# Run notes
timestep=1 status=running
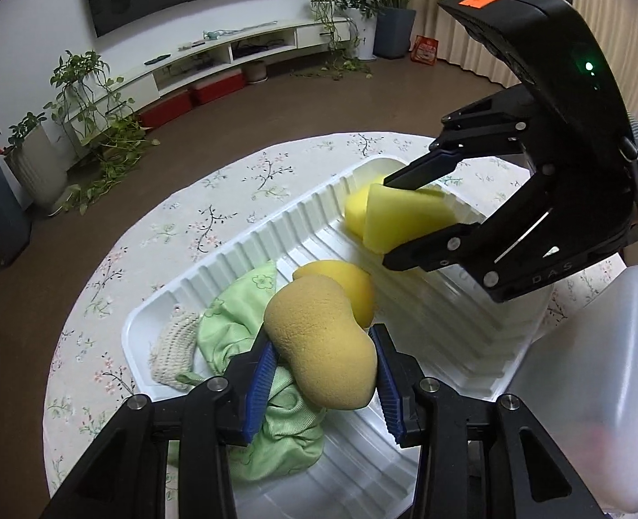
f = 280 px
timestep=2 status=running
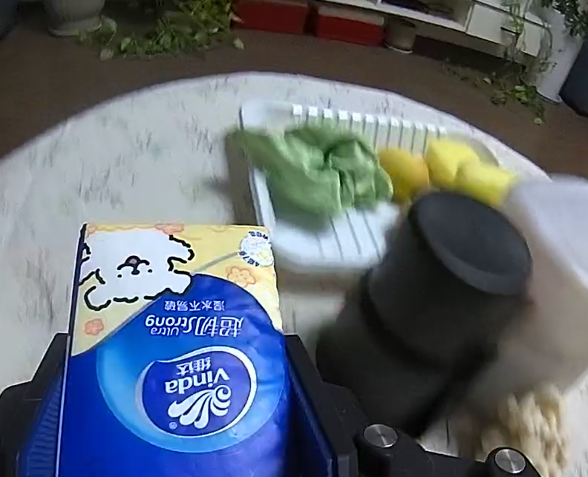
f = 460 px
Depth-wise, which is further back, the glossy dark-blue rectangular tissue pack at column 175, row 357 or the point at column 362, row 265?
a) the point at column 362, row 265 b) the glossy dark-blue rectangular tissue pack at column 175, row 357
a
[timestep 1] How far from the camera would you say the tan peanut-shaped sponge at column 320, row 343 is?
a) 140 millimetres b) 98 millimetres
b
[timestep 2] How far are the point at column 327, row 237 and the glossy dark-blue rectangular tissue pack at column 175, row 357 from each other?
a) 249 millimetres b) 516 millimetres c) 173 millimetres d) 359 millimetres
a
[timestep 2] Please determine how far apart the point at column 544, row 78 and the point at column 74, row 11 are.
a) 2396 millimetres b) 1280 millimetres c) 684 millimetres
a
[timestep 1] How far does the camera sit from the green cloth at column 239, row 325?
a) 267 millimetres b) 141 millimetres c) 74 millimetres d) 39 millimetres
b
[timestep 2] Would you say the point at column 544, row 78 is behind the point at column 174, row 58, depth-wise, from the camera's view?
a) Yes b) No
a
